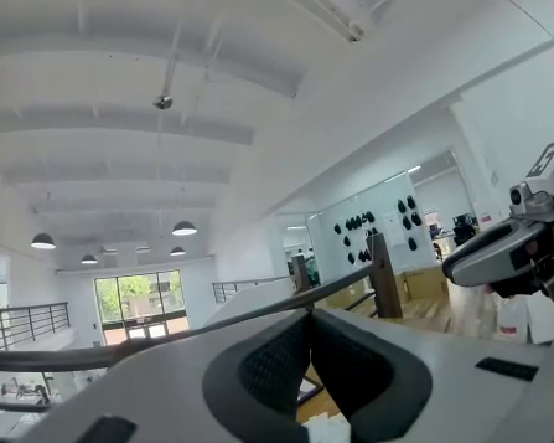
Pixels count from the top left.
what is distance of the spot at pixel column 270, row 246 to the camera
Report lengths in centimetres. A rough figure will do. 377
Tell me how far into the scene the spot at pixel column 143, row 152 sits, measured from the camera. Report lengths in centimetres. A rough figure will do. 322
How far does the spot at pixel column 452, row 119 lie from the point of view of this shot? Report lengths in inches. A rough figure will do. 78
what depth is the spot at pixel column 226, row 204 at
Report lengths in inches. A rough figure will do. 194
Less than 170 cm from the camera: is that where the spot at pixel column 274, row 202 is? no
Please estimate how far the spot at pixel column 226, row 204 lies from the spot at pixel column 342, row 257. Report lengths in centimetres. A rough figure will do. 325
